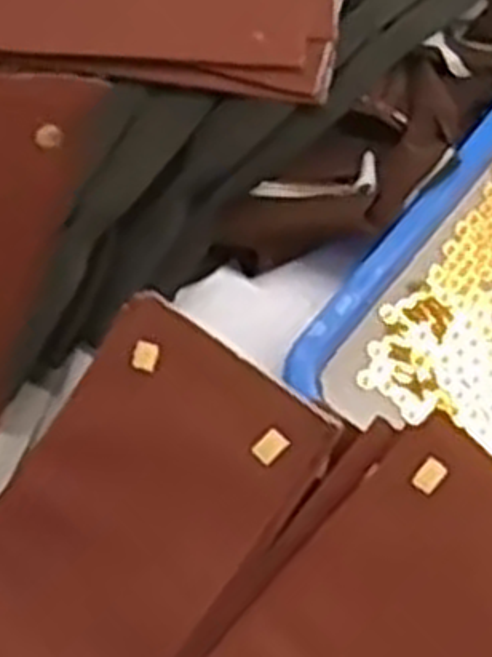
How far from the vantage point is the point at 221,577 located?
1.913 feet

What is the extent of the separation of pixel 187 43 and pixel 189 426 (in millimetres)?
224

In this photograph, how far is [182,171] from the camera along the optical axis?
680 millimetres

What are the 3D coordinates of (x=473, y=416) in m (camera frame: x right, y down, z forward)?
(0.125, 0.047, 0.702)

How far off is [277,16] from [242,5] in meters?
0.021

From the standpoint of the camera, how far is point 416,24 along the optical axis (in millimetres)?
725

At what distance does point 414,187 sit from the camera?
27.33 inches

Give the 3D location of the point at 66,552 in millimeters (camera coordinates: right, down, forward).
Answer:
(-86, 105, 587)

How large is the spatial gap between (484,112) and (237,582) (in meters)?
0.316

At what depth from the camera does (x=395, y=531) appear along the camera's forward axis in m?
0.586

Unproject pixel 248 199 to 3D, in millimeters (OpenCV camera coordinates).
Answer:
(1, -74, 695)

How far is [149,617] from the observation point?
1.893 ft

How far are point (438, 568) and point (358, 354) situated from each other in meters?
0.148

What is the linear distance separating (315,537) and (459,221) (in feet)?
0.758

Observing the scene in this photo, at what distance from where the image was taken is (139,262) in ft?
2.235

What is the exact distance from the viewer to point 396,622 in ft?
1.911

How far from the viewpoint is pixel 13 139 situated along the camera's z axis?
44.2 cm

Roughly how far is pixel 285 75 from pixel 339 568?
0.882 ft
